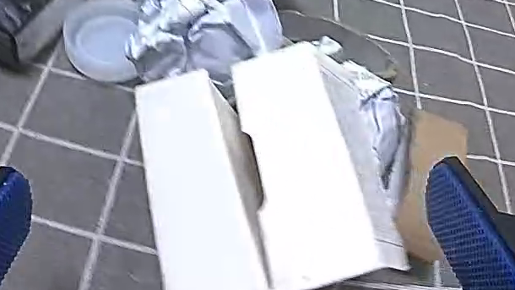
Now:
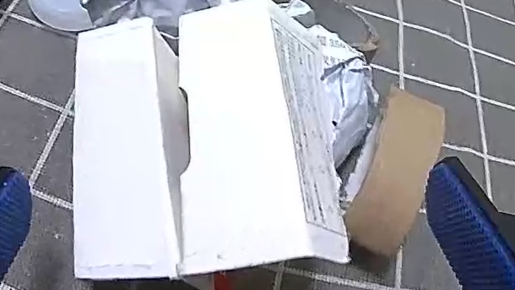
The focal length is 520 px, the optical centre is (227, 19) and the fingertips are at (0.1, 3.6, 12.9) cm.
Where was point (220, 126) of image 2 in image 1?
[290, 165]
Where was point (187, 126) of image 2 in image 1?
[256, 167]
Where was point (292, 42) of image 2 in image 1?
[335, 81]
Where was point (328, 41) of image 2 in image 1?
[360, 74]
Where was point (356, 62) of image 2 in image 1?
[386, 91]
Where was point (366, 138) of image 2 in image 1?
[396, 156]
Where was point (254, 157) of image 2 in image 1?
[323, 190]
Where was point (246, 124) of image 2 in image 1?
[311, 162]
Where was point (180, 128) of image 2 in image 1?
[246, 170]
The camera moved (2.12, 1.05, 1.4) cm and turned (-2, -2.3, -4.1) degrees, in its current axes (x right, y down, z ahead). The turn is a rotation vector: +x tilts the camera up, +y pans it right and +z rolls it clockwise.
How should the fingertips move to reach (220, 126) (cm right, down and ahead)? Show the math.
Match in image 1: (290, 165)
Lens distortion: small
With the camera's turn undone = (290, 165) rotated by (2, 2.3, 4.1) degrees = (301, 151)
Disparity in x = 301 - 220 = 81 px
Pixels from centre = 301 - 227 = 74 px
Depth = (focal length × move right - pixels from centre × move ahead) / disparity = (520 × 2.12 - 74 × 1.4) / 81 = (1102.4 - 103.6) / 81 = 998.8 / 81 = 12.3 cm
Right of the camera = (x - centre x) × depth / focal length = (220 - 227) × 12.3 / 520 = -0.2 cm
Down from the camera = (y - centre y) × depth / focal length = (126 - 19) × 12.3 / 520 = 2.5 cm
Offset = (right, down, depth) - fingertips = (-0.2, 2.5, 12.3) - (0.1, 3.6, 12.9) = (-0.3, -1.1, -0.6) cm
If I closed now, would that point be between the fingertips? maybe
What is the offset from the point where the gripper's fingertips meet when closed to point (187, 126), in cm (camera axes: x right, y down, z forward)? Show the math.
Match in image 1: (256, 167)
Lens distortion: small
With the camera's turn undone = (256, 167) rotated by (2, 2.3, 4.1) degrees = (267, 150)
Disparity in x = 267 - 187 = 80 px
Pixels from centre = 267 - 227 = 40 px
Depth = (focal length × move right - pixels from centre × move ahead) / disparity = (520 × 2.12 - 40 × 1.4) / 80 = (1102.4 - 56) / 80 = 1046.4 / 80 = 13.1 cm
Right of the camera = (x - centre x) × depth / focal length = (187 - 227) × 13.1 / 520 = -1.0 cm
Down from the camera = (y - centre y) × depth / focal length = (126 - 19) × 13.1 / 520 = 2.7 cm
Offset = (right, down, depth) - fingertips = (-1.0, 2.7, 13.1) - (0.1, 3.6, 12.9) = (-1.1, -0.9, 0.2) cm
If I closed now, would that point be between the fingertips? yes
